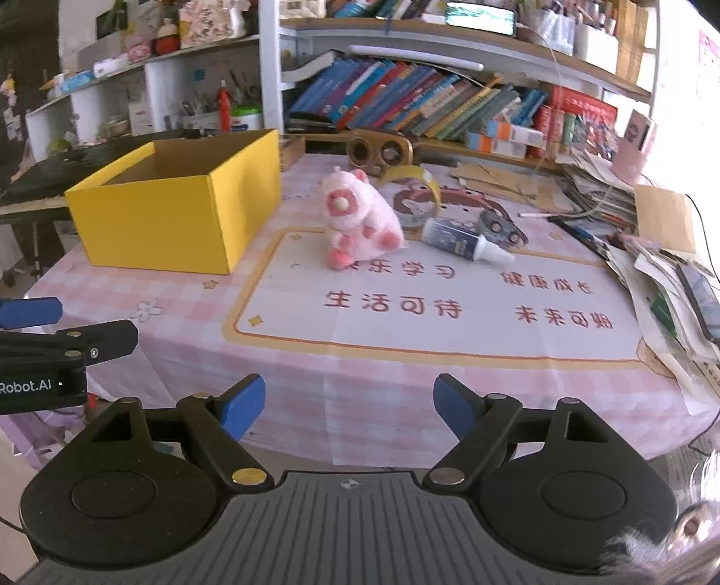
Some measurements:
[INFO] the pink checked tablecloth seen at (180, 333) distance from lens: 11.3 in
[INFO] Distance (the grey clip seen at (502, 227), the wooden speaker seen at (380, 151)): 11.3 in
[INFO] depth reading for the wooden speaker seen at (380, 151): 22.0 in
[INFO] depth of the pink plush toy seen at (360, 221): 12.8 in
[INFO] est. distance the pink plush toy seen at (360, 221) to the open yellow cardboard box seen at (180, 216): 7.3 in
